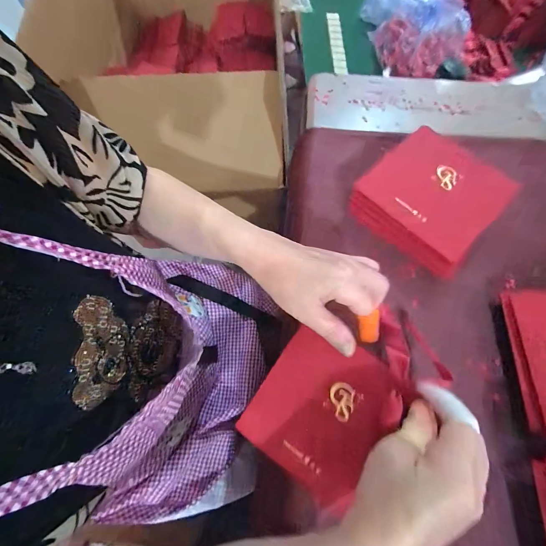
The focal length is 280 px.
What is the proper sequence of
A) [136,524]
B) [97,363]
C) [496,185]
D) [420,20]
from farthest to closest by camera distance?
1. [420,20]
2. [136,524]
3. [496,185]
4. [97,363]

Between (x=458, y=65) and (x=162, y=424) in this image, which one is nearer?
(x=162, y=424)

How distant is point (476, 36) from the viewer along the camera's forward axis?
787 millimetres

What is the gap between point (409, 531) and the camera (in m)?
0.168

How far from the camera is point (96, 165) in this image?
9.22 inches

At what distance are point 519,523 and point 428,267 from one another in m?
0.249

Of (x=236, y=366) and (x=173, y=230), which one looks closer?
(x=173, y=230)

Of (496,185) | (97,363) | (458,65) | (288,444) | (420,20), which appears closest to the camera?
(97,363)

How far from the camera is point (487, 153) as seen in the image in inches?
16.09

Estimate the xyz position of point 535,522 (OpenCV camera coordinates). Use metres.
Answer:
(0.234, 0.222, 0.247)

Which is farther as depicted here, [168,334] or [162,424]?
[168,334]

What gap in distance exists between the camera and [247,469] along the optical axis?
0.452 metres

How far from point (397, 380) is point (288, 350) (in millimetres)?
106

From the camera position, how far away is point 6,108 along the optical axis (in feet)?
0.551

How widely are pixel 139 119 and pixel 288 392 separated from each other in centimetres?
47.2

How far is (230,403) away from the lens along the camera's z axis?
453mm

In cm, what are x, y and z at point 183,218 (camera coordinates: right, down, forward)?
(-9.4, -5.7, 29.3)

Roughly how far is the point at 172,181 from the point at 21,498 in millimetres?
284

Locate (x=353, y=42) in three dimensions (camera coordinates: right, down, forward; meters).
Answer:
(0.290, -0.827, 0.996)

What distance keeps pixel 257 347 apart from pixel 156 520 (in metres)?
0.275

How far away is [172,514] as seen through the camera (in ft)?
1.293

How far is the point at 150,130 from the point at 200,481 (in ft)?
1.843

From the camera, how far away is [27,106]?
6.85 inches
